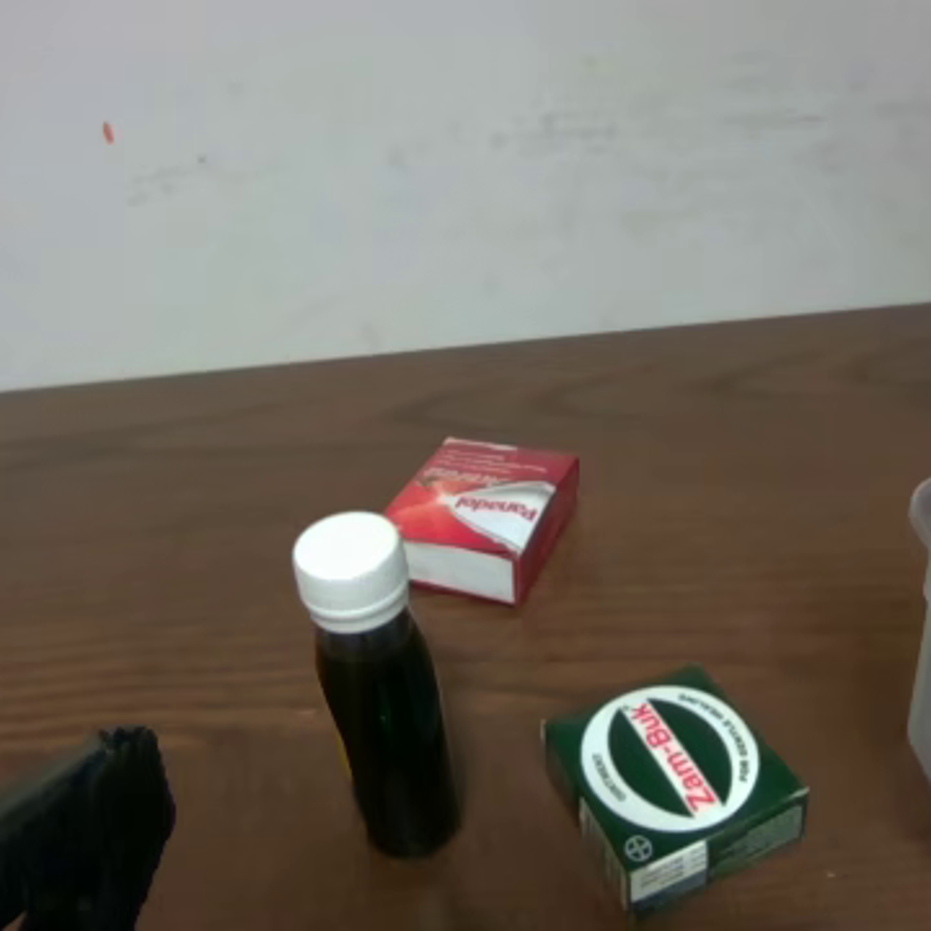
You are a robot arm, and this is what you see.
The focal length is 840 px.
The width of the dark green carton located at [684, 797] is 6.1 centimetres.
